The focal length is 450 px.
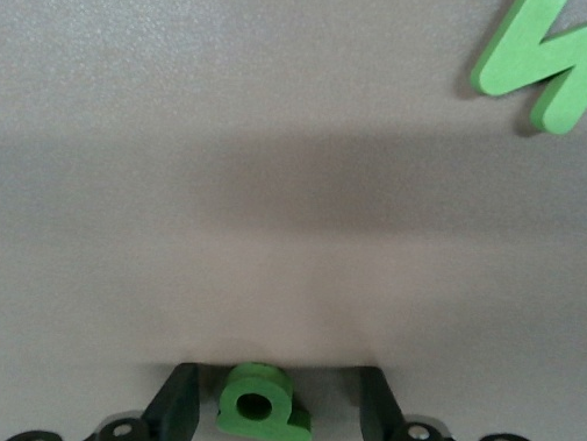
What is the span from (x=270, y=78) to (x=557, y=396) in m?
0.140

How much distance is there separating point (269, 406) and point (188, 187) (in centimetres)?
7.8

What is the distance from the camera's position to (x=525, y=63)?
11.4 centimetres

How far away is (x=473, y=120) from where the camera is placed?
0.126 meters

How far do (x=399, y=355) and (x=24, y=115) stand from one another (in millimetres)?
136

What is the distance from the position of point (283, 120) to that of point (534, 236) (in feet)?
0.272

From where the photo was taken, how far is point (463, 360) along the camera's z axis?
0.480ft

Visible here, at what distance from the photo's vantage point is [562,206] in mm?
131

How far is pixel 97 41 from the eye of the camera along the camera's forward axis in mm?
126

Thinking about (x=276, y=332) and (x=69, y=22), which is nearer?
(x=69, y=22)

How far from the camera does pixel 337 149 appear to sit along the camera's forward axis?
0.427 ft

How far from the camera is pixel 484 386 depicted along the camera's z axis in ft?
0.488

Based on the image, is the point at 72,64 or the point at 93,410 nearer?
the point at 72,64

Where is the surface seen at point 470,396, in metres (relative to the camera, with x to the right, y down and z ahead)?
(0.060, 0.060, 0.150)

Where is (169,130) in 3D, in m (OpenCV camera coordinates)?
(-0.036, -0.026, 0.132)

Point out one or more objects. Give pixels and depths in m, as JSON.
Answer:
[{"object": "green letter", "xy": [263, 406], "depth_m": 0.152}]

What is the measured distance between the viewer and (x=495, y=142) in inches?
5.01
